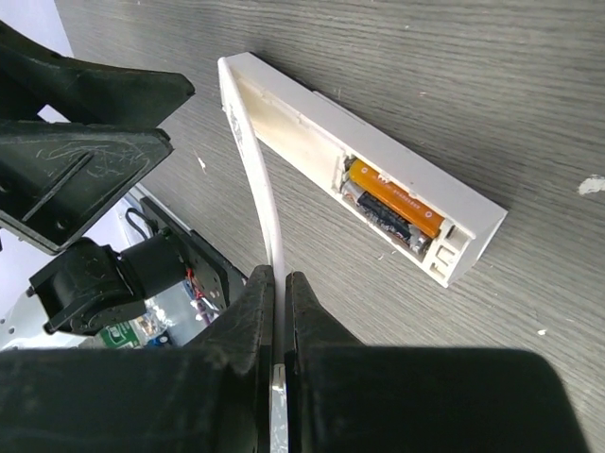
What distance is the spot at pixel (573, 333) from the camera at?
~14.5 cm
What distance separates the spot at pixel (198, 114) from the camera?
~30.3 cm
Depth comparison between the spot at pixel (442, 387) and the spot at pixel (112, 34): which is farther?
The spot at pixel (112, 34)
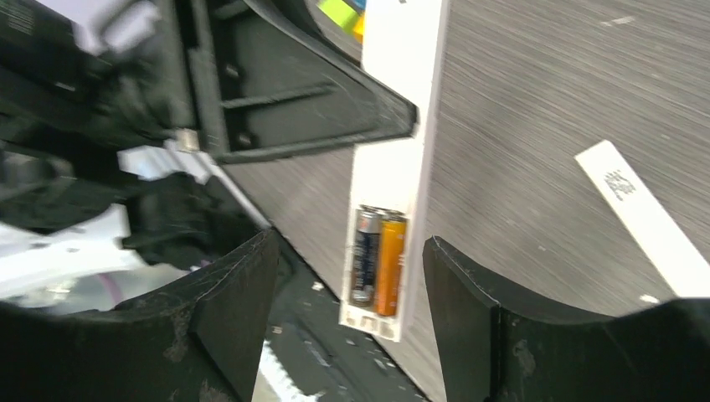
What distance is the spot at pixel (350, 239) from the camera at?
~16.5 cm
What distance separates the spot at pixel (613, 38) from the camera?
~32.1 cm
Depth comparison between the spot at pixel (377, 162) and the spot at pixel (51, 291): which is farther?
The spot at pixel (51, 291)
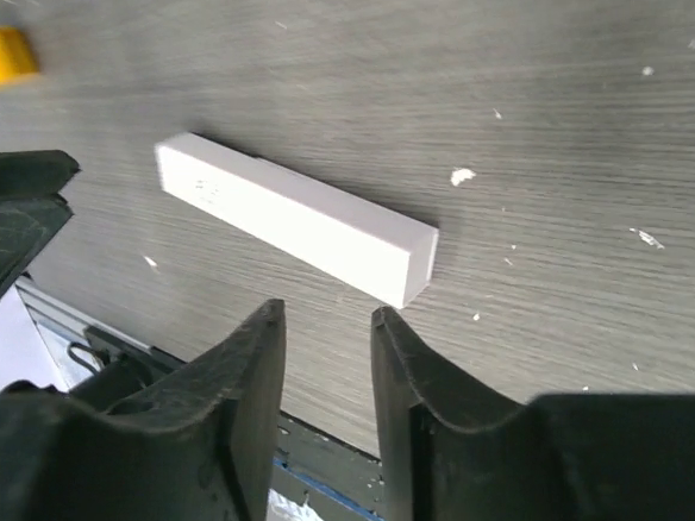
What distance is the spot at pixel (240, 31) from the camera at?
~22.4 cm
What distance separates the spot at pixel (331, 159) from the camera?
~22.7 cm
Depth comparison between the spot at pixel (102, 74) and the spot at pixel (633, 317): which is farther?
The spot at pixel (102, 74)
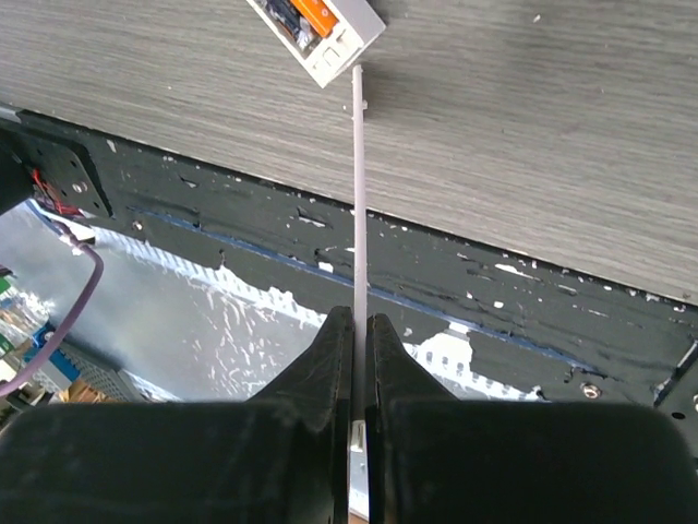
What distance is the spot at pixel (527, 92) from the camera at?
~17.5 cm
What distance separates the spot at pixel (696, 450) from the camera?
~24.5 cm
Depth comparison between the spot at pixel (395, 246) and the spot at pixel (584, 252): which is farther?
The spot at pixel (395, 246)
